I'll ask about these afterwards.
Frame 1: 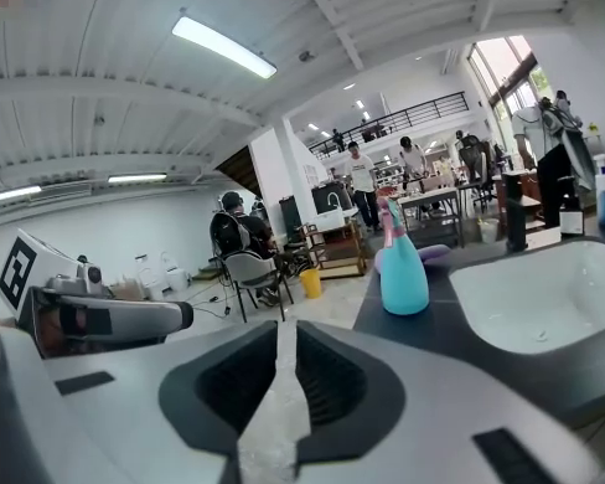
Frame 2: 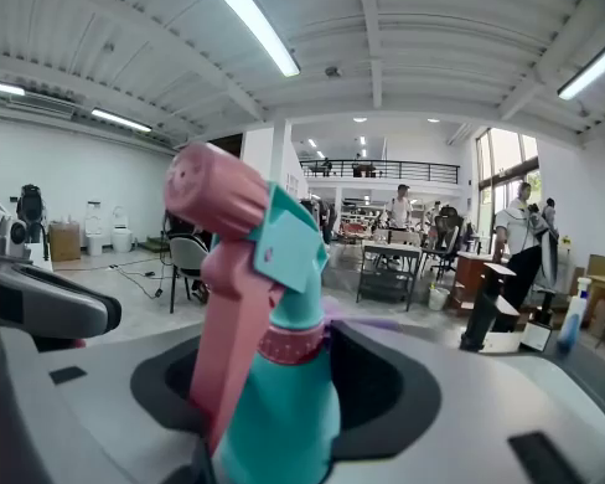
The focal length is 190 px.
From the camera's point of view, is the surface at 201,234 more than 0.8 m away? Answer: yes
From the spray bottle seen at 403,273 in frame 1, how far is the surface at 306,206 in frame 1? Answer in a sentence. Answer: They're about 2.77 m apart.
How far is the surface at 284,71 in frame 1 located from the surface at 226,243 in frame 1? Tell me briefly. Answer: Somewhere around 2.36 m.
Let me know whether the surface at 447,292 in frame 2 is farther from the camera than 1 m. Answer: yes
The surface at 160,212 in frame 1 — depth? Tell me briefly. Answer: 3.84 m, roughly.
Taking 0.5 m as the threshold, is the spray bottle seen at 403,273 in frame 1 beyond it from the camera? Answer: no
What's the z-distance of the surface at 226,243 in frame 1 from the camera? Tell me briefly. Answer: Approximately 1.66 m.
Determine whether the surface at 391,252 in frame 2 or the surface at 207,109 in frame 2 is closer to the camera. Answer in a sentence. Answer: The surface at 391,252 in frame 2 is nearer.
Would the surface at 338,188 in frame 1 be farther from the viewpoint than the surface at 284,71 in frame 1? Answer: yes
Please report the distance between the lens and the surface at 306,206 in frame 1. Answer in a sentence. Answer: I'd say 3.00 m.
